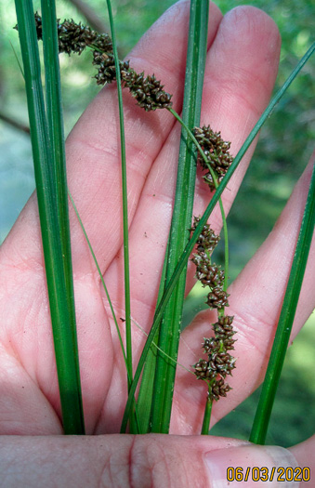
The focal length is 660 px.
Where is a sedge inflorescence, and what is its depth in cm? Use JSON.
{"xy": [213, 277], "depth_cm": 15.9}
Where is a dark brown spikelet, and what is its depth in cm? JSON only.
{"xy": [107, 64], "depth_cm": 16.3}
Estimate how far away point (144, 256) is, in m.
0.18
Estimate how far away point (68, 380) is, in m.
0.16
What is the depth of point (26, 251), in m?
0.17
